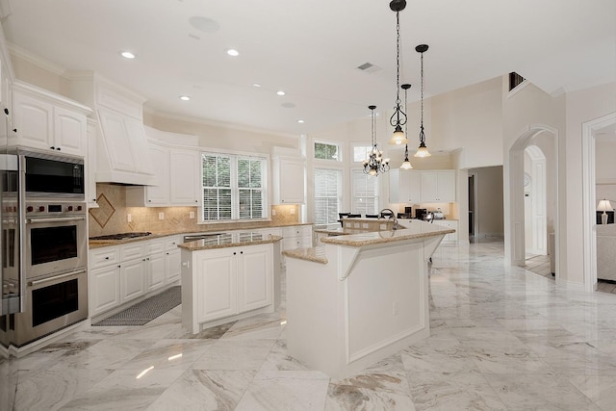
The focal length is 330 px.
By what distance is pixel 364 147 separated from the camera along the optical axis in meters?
10.1

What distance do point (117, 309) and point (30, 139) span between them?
221cm

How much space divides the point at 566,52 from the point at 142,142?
567 centimetres

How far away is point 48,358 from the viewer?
9.55ft

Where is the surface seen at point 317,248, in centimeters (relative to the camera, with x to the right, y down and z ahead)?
(8, 38, 291)

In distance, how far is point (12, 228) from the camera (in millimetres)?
1755

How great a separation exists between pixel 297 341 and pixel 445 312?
209 cm

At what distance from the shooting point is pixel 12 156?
63.6 inches

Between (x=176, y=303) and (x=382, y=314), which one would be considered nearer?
(x=382, y=314)

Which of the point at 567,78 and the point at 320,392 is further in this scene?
the point at 567,78

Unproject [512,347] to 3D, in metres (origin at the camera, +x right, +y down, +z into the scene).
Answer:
(1.84, 1.28, 2.97)

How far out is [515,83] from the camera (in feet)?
21.6

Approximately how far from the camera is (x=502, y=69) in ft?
13.8

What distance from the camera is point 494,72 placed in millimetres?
4270

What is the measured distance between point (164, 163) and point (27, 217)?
116 inches

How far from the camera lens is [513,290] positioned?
16.1 ft

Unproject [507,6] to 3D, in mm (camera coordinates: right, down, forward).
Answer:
(1724, -1720, 2846)

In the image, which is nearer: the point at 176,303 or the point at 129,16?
the point at 129,16

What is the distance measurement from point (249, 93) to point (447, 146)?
7.40m

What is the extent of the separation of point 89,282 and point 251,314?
1830 millimetres

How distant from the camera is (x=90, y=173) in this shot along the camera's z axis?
4023 mm

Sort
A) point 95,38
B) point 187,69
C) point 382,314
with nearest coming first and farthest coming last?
point 382,314, point 95,38, point 187,69

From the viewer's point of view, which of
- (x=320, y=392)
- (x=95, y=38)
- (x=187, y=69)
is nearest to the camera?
(x=320, y=392)
